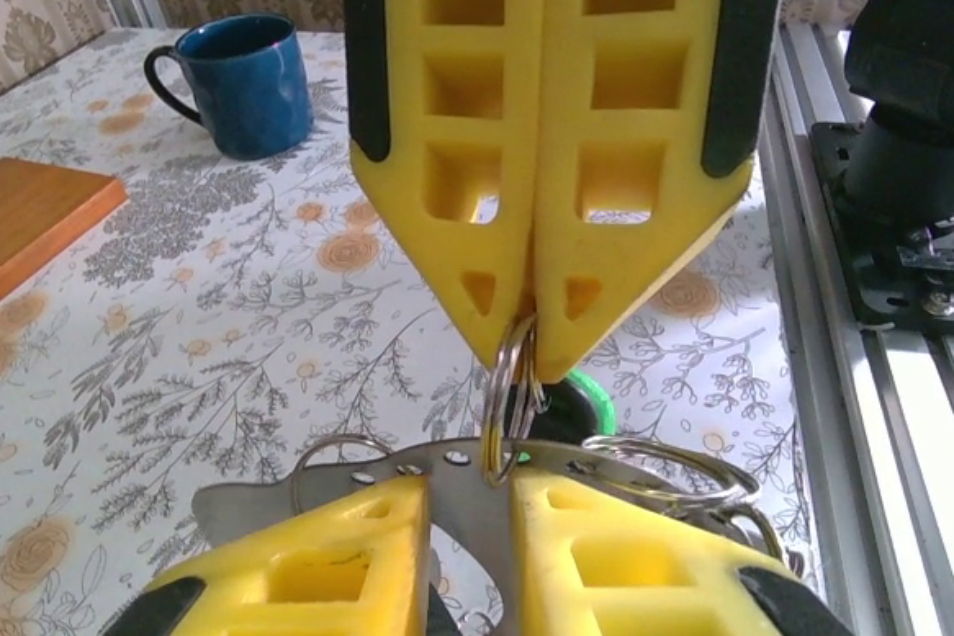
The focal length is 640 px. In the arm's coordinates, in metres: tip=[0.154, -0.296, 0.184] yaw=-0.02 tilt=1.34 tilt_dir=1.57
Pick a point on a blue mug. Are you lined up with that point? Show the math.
Blue mug: pixel (243, 66)
Spot straight below the gripper: (473, 524)
Error right in the picture ≈ -0.157 m
Error up in the picture ≈ 0.382 m
Picture right, in the arm's axes = (cos(yaw), sin(yaw)) = (cos(-0.02), sin(-0.02)) = (1.000, -0.020)
Picture up, in the arm's axes = (-sin(yaw), cos(yaw)) = (0.020, 1.000)
Move = error right × picture right + error up × picture up = -0.157 × (1.000, -0.020) + 0.382 × (0.020, 1.000) = (-0.149, 0.385) m
Goal = tip + move = (0.154, -0.296) + (-0.149, 0.385) = (0.005, 0.089) m
Length of the move = √((-0.149)² + 0.385²) = 0.413 m
Lined up (within 0.02 m)? 0.413 ≥ 0.02, so no
